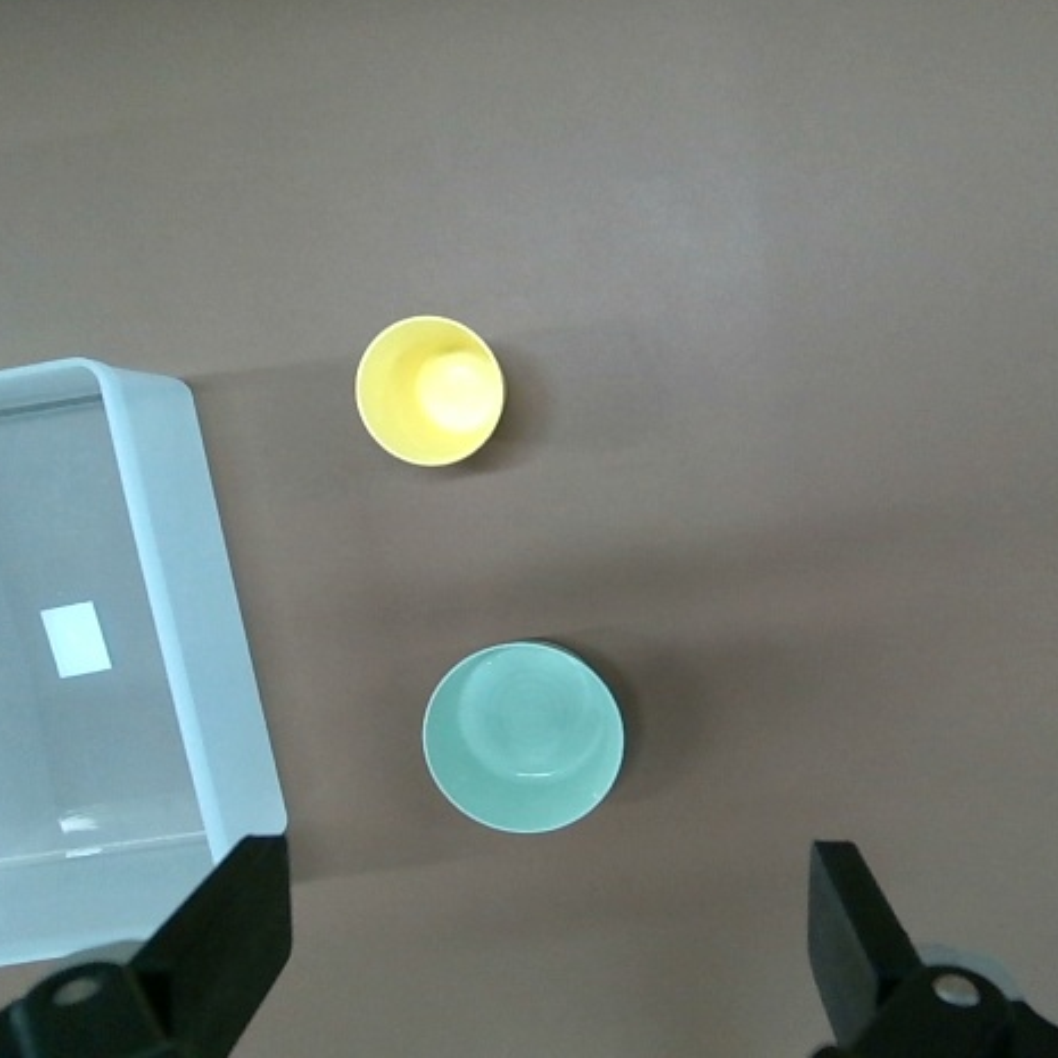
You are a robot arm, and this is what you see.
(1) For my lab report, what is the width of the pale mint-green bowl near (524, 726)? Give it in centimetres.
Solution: Roughly 12.2 centimetres
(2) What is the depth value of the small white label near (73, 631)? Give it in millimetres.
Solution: Roughly 565 millimetres
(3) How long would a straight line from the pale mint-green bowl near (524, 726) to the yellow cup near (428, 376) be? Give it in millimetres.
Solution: Roughly 230 millimetres
